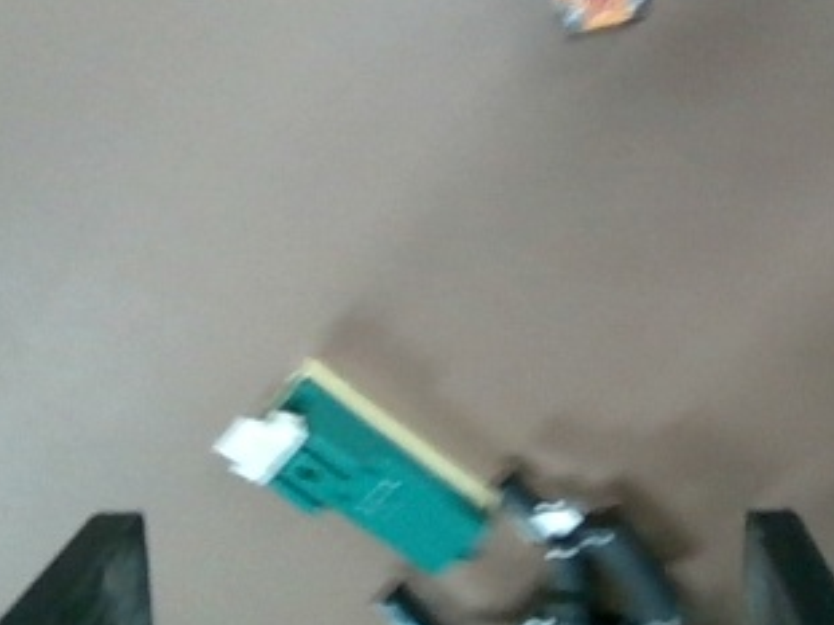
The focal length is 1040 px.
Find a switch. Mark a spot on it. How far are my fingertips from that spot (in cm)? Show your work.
Where the fingertips would meet: at (442, 545), depth ≈ 16.4 cm
Switch: at (358, 468), depth ≈ 48.3 cm
Forward = object depth - fingertip depth = 48.3 - 16.4 = 31.9 cm
Right of the fingertips ≈ -6.0 cm
Down from the fingertips ≈ 8.0 cm
Distance = √(forward² + right² + down²) = √(31.9² + (-6.0)² + 8.0²) = 33.4 cm
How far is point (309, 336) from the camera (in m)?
0.505
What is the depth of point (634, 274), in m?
0.480
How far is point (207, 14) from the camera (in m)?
0.455
